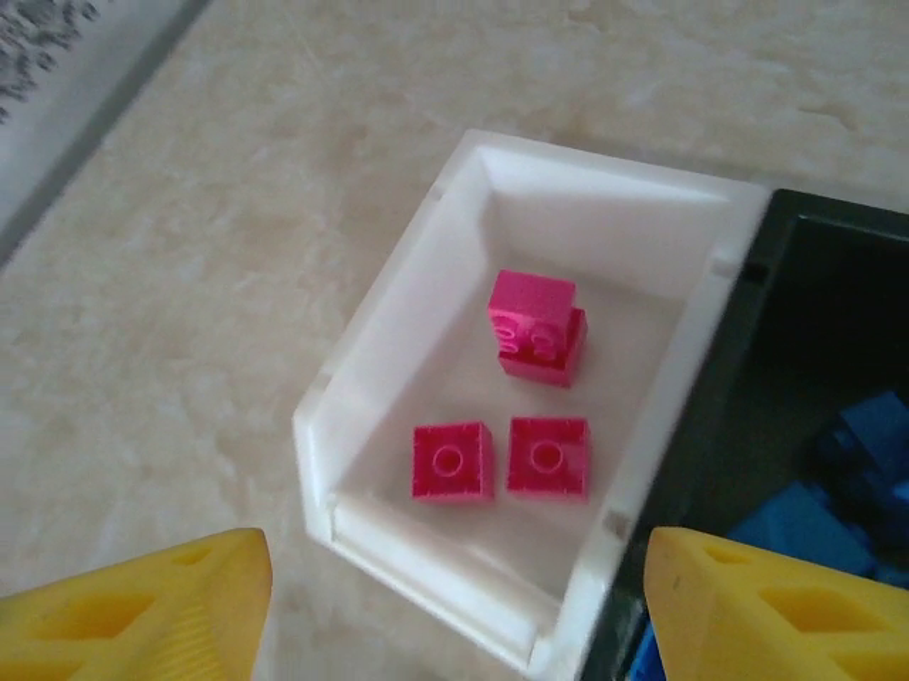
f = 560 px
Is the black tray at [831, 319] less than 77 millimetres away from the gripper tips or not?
No
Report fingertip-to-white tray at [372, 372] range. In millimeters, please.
137 millimetres
